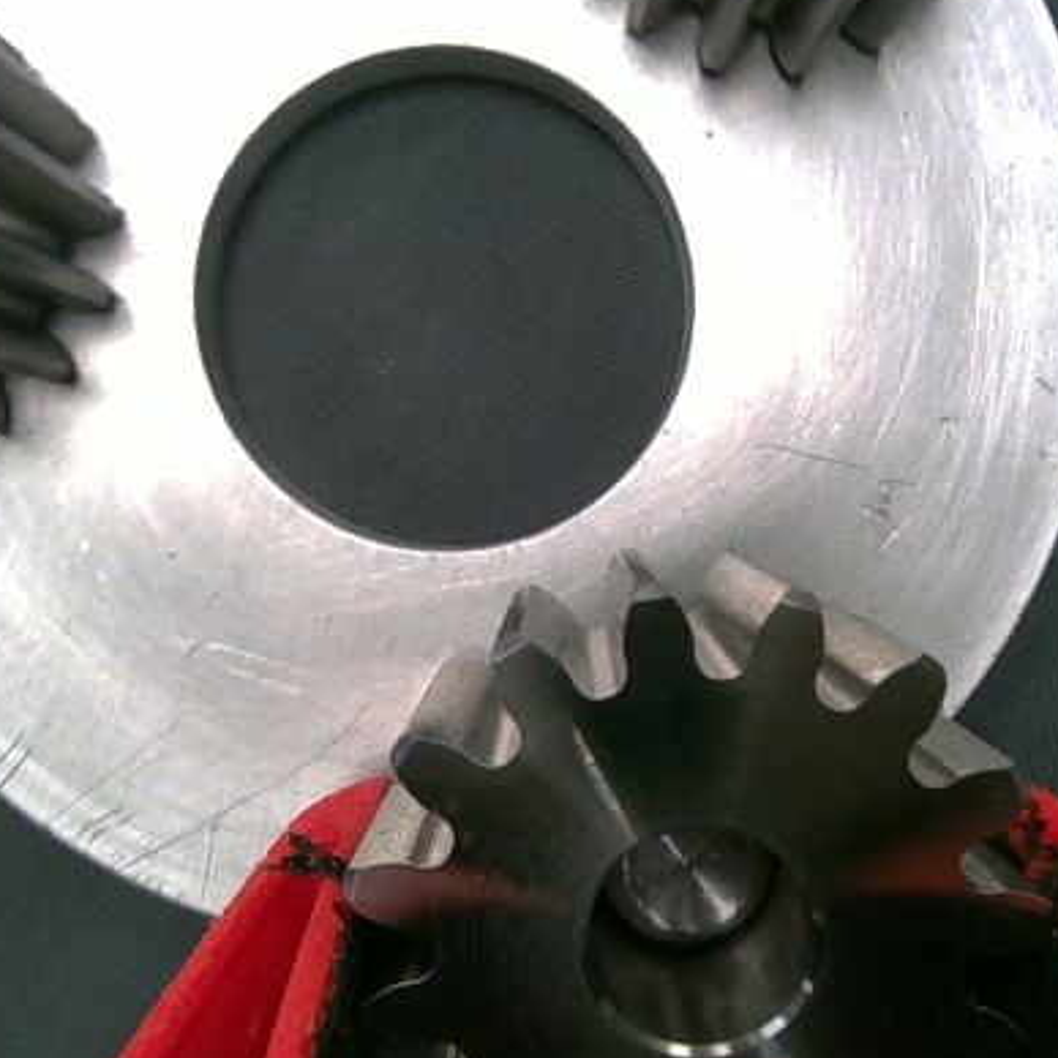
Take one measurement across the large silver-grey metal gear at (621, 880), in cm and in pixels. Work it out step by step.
True size ≈ 4.7 cm
Endpoints: (350, 880), (1029, 880)
Size in the image = 1029 − 350 = 679 px
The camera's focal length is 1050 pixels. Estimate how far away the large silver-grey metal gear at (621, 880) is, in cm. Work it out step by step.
Distance = focal length × true size ÷ size in the image = 1050 × 4.7 ÷ 679 = 7.3 cm
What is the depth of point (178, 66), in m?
0.104
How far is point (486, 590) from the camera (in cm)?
11.0
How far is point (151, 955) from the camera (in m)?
0.117
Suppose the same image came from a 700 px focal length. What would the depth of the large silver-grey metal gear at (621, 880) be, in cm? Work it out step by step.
Distance = focal length × true size ÷ size in the image = 700 × 4.7 ÷ 679 = 4.8 cm
